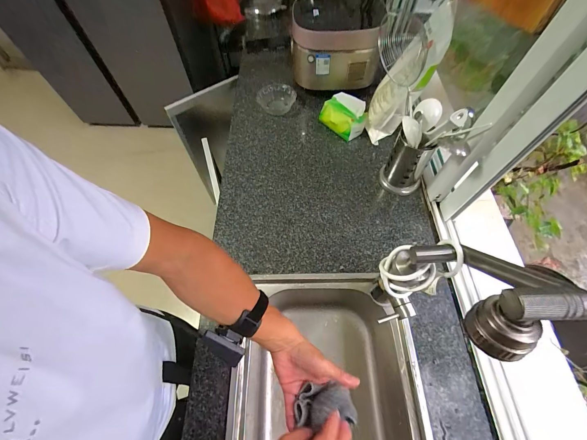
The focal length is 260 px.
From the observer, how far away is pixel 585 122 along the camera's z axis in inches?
36.86

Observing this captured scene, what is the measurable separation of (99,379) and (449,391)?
1.960ft

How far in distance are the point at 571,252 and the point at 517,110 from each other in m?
1.77

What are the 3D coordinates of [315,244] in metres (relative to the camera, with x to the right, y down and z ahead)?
(0.057, 0.062, 0.681)

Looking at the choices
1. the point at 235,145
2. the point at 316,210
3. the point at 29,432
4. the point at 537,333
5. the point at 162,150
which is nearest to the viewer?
the point at 29,432

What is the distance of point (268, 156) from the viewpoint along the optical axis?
2.705 feet

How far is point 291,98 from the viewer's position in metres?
0.90

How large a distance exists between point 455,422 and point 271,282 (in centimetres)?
45.1

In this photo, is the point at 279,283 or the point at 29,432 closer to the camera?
the point at 29,432

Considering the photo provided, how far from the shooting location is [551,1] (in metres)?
0.39

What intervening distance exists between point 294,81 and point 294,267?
0.68 m

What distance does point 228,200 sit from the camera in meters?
0.75

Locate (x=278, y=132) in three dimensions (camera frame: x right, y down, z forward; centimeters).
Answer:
(-5.0, -29.2, 87.9)

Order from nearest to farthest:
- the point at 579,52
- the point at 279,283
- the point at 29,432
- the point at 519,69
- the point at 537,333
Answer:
1. the point at 29,432
2. the point at 537,333
3. the point at 579,52
4. the point at 519,69
5. the point at 279,283

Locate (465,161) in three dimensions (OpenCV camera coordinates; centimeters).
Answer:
(38.6, -13.2, 59.1)

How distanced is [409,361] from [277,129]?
74.7 centimetres

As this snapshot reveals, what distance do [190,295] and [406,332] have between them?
457 millimetres

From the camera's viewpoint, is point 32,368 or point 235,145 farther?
point 235,145

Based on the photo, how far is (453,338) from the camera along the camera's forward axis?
0.57 meters

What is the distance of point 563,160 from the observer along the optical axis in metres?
1.02

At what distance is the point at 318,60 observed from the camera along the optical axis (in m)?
0.80

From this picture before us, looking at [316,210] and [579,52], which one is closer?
[579,52]

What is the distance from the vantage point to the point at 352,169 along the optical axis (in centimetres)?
79.8
